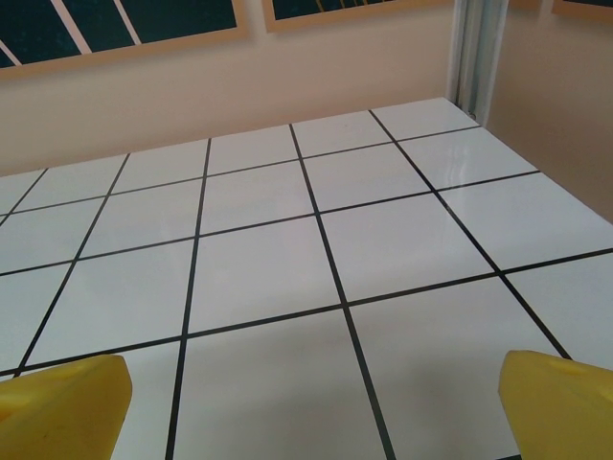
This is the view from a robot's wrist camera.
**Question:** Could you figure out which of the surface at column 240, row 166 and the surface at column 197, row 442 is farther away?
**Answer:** The surface at column 240, row 166 is the farther one.

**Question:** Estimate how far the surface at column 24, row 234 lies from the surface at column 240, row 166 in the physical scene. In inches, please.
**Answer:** About 8.2in.

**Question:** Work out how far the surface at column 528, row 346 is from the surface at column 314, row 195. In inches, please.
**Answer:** Best guess: 7.8in.

